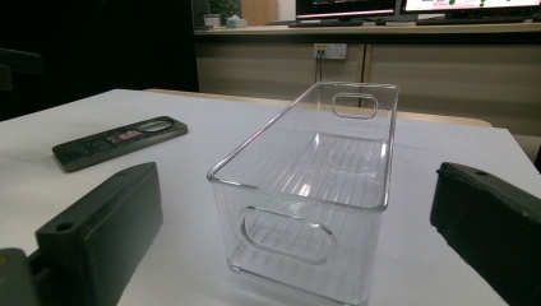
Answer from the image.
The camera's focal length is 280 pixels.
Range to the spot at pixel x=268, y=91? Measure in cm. 172.9 cm or so.
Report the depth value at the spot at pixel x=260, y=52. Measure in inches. The camera is 64.3 in from the spot at pixel x=260, y=52.
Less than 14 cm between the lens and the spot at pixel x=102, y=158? no
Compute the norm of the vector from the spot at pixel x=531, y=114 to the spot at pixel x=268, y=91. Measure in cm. Approximately 131.8 cm.
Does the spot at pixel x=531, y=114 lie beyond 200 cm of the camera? no
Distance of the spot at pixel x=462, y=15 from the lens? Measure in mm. 1447 mm, roughly.
